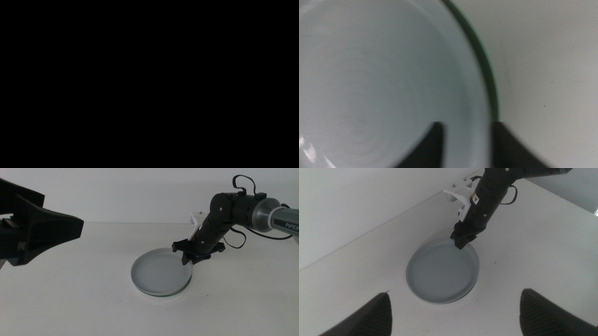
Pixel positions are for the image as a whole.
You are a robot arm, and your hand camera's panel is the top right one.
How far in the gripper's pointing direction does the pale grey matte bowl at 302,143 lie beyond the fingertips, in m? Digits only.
0.060

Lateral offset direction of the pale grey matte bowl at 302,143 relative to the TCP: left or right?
left

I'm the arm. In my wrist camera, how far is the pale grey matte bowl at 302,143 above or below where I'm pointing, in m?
down: 0.043

